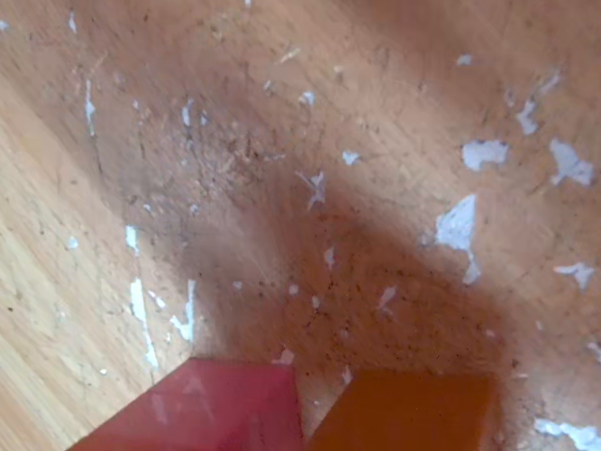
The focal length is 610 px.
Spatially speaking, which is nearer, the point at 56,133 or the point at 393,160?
the point at 393,160

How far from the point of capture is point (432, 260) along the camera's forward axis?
12.5 cm

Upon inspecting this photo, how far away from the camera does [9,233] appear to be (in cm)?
17.8

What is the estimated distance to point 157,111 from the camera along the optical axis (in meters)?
0.145

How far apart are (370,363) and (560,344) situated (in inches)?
1.62

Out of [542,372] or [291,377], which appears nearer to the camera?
[542,372]

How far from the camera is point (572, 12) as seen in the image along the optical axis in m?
0.105

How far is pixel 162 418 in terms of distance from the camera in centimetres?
12.8

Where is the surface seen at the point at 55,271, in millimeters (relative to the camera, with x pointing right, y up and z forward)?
(-70, -13, 174)

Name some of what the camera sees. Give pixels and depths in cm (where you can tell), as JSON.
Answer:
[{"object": "pink brick", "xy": [234, 408], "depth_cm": 13.0}, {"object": "amber-brown brick", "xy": [421, 437]}]

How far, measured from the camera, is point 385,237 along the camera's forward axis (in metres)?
0.129

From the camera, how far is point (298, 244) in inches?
5.41

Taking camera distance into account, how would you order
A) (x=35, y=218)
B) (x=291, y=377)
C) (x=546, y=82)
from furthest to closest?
(x=35, y=218), (x=291, y=377), (x=546, y=82)

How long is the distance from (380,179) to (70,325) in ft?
0.343

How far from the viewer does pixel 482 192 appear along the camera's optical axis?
118mm

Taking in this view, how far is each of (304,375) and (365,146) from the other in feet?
0.178

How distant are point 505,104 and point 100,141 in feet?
0.317

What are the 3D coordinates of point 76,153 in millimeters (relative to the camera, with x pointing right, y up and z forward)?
(-57, 16, 159)
